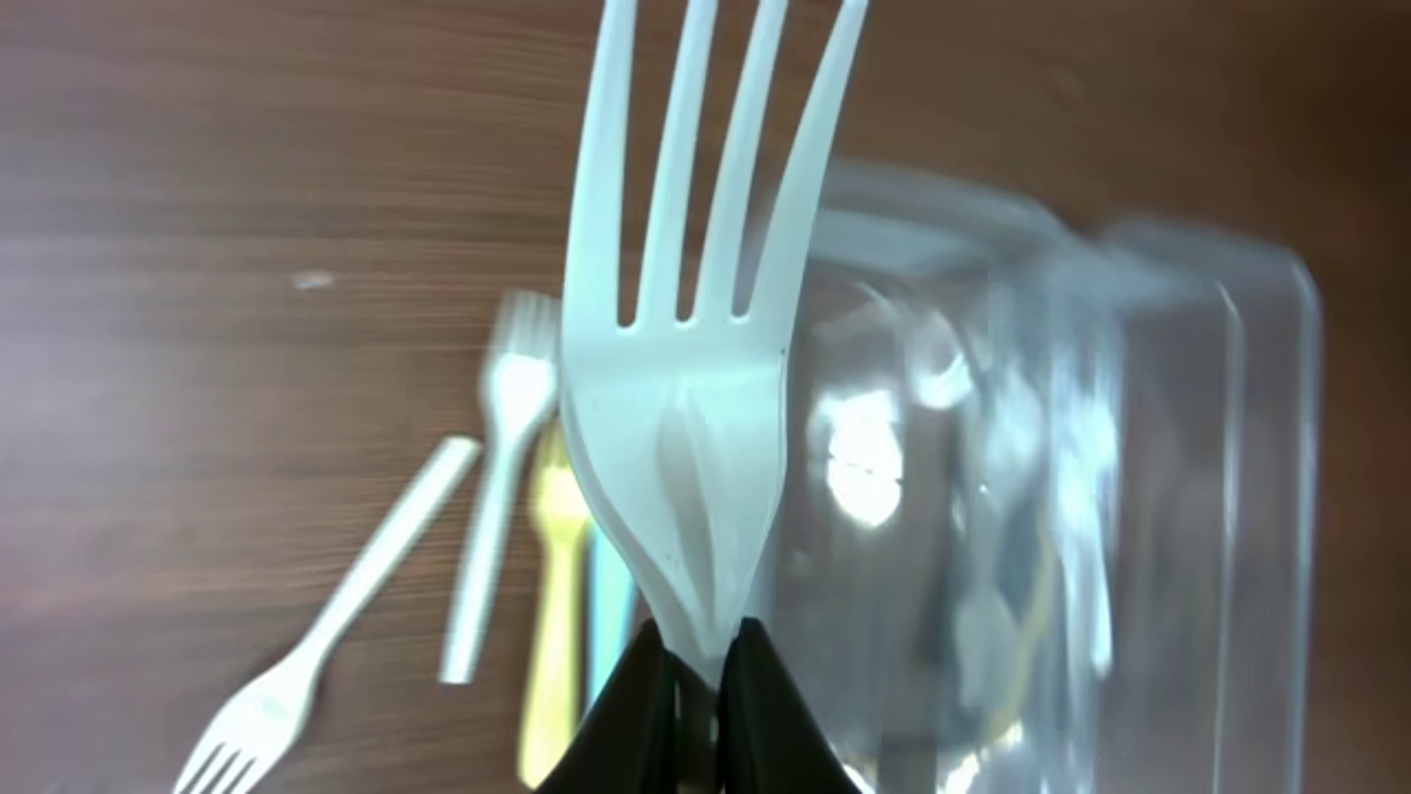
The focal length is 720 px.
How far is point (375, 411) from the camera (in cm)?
29.1
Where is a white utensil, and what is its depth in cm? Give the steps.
Position in the image: (516, 378)
Opposite edges: (482, 647), (532, 294)
Size in pixels = sqrt((532 - 482)^2 + (647 - 294)^2) = 357 px
Real size: about 15.2 cm
Distance from the camera = focal length * real size / size in pixels = 720 * 15.2 / 357 = 30.7 cm
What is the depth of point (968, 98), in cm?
39.4
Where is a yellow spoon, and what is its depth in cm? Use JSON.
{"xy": [561, 514], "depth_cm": 30.8}
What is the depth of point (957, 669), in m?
0.378
